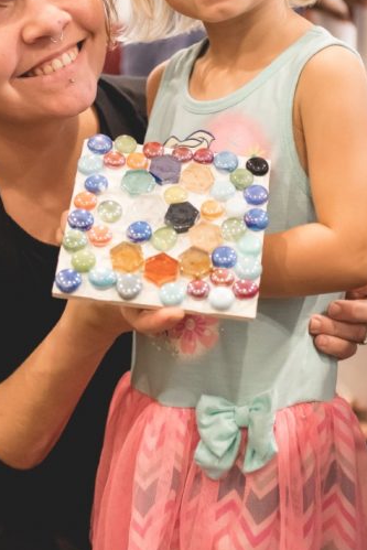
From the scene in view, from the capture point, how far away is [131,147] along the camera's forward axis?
0.87 m

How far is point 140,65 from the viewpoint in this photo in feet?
5.77

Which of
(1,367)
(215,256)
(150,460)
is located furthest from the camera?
(1,367)

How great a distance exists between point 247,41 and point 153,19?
0.15 m

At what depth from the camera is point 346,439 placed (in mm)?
979

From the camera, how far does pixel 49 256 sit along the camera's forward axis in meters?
1.08

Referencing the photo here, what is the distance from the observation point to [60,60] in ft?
3.16

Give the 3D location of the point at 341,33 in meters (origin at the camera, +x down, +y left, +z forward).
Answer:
(-0.52, -0.34, 2.01)

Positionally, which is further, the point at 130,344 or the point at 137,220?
the point at 130,344

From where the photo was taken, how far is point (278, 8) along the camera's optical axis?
956mm

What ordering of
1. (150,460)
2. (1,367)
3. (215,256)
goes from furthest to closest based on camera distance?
(1,367) → (150,460) → (215,256)

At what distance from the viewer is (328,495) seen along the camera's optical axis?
3.23 feet

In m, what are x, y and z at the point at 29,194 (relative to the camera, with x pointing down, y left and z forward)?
(-0.10, 0.18, 1.10)

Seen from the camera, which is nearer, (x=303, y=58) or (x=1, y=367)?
(x=303, y=58)

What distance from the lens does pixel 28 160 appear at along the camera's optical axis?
110 cm

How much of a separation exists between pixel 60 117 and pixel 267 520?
1.50ft

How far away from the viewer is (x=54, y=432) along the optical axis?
104 centimetres

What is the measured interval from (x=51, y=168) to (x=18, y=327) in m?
0.19

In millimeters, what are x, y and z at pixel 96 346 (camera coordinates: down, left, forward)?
(72, 88, 952)

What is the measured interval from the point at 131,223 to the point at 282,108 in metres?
0.20

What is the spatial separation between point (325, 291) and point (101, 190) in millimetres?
230

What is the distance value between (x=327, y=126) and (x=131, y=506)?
1.42 ft

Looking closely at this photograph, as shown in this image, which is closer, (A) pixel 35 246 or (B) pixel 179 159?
(B) pixel 179 159
